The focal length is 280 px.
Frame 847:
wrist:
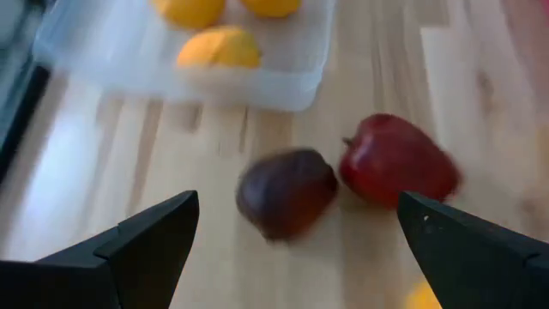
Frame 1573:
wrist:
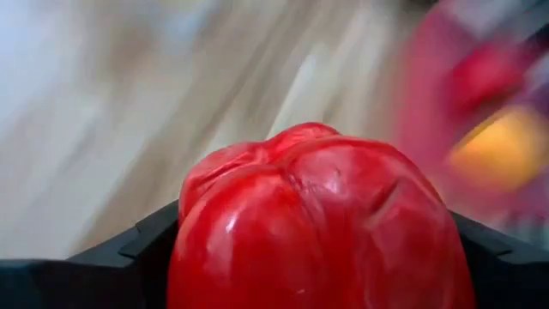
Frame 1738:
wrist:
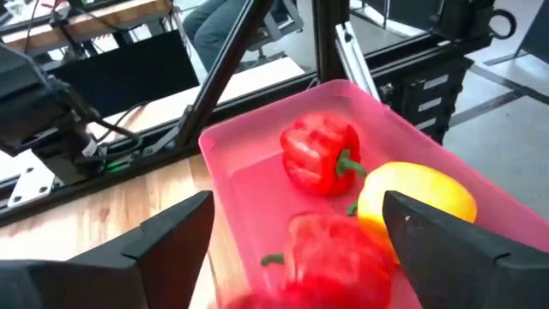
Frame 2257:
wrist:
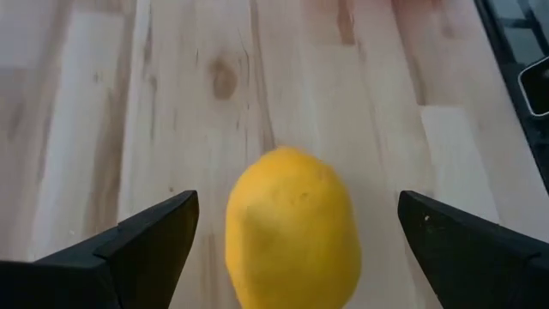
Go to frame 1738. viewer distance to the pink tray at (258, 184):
32.1 centimetres
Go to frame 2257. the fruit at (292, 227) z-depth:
11.7 centimetres
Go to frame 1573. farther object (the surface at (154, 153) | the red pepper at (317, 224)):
The surface at (154, 153)
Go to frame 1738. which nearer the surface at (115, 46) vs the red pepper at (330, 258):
The red pepper at (330, 258)
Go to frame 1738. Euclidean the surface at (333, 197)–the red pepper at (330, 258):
11.0 centimetres
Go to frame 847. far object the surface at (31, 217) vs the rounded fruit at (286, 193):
The surface at (31, 217)
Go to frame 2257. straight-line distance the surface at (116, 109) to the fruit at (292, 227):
14.8 centimetres
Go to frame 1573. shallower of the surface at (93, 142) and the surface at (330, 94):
The surface at (93, 142)
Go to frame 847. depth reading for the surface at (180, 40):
31.5 centimetres
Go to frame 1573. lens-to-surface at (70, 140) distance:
20.6 centimetres
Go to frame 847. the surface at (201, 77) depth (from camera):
23.3 centimetres
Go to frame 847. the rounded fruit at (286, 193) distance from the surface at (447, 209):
11.0 centimetres
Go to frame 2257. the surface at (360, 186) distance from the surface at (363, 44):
12.8 centimetres
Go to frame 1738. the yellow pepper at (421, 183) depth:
20.5 centimetres
